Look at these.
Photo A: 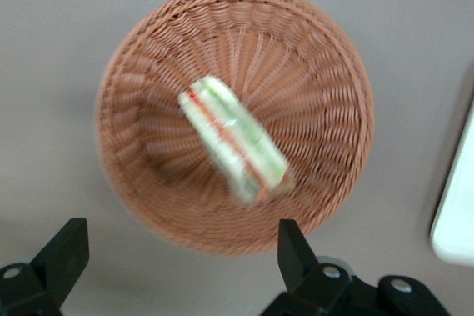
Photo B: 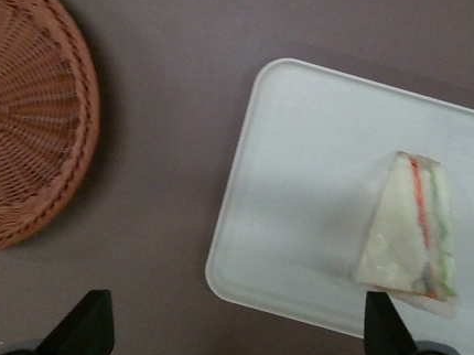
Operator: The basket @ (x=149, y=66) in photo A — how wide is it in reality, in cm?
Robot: 29.0 cm
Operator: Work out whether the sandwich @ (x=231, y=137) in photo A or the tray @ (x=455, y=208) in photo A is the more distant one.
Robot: The tray
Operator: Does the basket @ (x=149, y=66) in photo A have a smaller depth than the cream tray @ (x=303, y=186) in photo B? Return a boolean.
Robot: True
